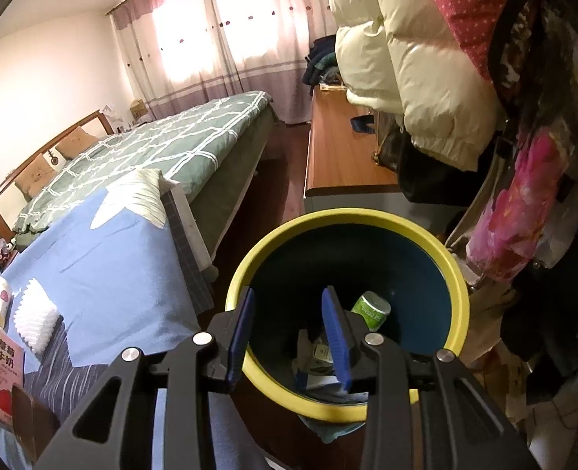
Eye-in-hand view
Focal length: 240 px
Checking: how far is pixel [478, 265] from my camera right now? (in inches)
Close to 7.5 inches.
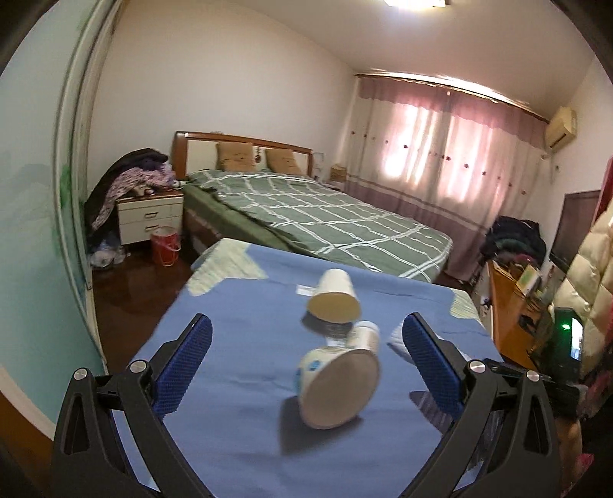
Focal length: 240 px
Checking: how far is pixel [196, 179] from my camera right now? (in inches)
Close to 76.6 inches.
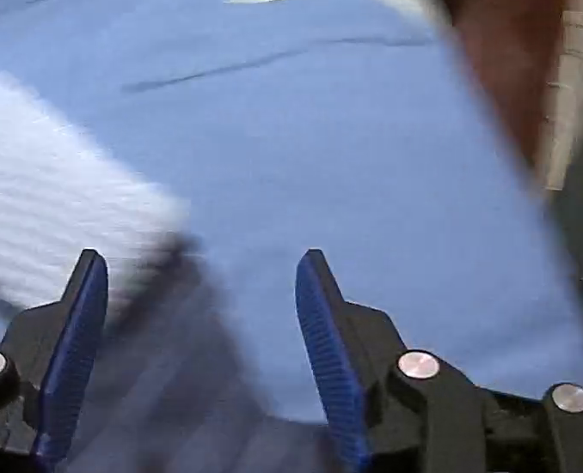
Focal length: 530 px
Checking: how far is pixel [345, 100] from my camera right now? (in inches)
Close to 9.2 inches.
